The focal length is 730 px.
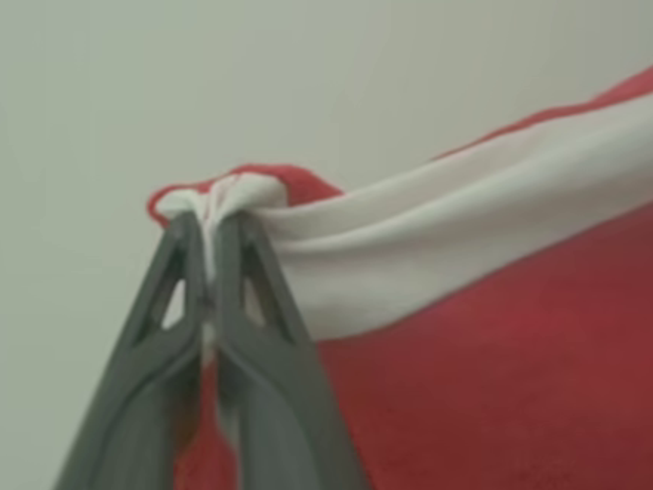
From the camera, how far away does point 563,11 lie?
560 millimetres

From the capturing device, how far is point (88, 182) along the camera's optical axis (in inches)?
17.38

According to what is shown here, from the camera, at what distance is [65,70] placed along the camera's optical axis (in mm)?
429

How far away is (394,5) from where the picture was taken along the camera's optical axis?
51.6 centimetres

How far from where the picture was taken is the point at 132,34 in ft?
1.454

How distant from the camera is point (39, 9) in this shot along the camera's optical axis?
42.1 centimetres

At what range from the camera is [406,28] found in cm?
51.9

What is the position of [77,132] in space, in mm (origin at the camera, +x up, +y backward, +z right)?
(71, -435, -156)

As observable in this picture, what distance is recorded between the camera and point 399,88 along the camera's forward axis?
519 millimetres

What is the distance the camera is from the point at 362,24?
1.663 feet
